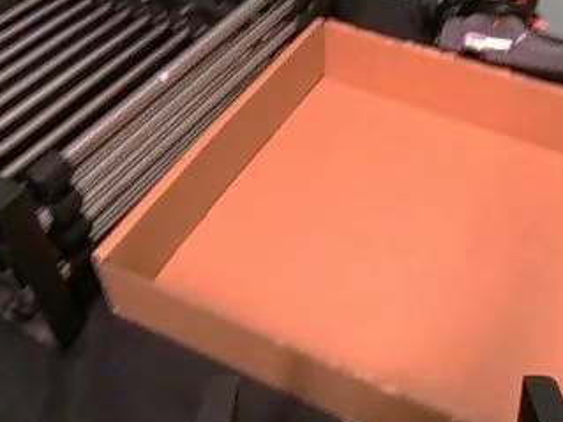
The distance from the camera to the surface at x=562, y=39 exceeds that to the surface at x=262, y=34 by 3.5 inches.
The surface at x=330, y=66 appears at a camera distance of 16.5 inches.
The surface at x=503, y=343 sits 11.5 inches from the camera.
